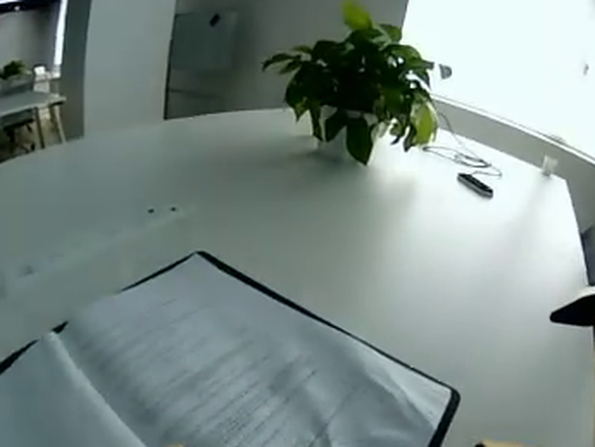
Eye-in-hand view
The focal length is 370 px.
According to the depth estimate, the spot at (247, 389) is 245 millimeters from the camera.
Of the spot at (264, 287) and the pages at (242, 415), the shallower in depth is the pages at (242, 415).
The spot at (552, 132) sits 1832 millimeters from the camera.
